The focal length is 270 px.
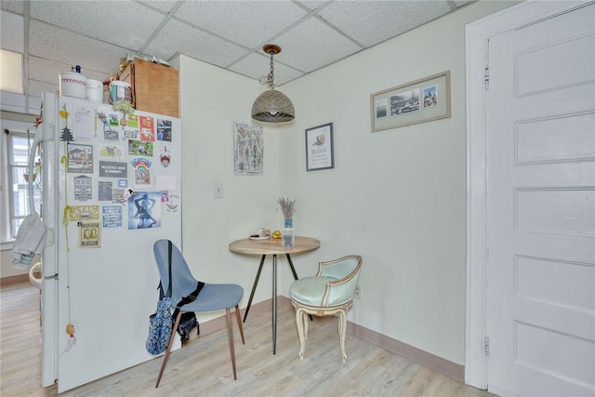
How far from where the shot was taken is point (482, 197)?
1709 millimetres

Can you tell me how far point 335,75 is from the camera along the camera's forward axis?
2.51m

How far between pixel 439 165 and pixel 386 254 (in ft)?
2.57

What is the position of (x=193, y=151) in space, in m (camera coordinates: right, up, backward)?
(-0.93, 0.42, -2.42)

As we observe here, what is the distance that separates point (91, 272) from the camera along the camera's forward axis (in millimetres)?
1781

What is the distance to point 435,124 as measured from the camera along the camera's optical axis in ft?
6.26

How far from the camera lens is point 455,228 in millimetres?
1826

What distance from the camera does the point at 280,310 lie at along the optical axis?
9.53 feet

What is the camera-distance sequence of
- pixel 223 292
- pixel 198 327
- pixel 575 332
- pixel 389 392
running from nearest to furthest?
pixel 575 332 < pixel 389 392 < pixel 223 292 < pixel 198 327

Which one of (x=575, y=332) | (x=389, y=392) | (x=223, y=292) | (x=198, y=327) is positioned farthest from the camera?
(x=198, y=327)

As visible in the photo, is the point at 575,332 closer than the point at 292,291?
Yes

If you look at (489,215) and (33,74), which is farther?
(33,74)

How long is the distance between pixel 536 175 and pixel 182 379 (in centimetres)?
256

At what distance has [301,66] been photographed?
258 cm

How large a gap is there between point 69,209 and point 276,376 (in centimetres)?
174

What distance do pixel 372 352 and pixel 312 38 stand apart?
250 centimetres

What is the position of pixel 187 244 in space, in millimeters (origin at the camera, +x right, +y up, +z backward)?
(-965, -399, -2373)

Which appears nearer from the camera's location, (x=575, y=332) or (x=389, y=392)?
(x=575, y=332)

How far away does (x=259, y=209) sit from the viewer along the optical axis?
9.59ft

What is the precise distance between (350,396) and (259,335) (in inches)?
39.4

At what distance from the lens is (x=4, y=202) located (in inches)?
155

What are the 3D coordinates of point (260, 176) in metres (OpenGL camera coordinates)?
(-0.40, 0.24, -2.93)

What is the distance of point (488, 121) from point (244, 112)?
2.11m
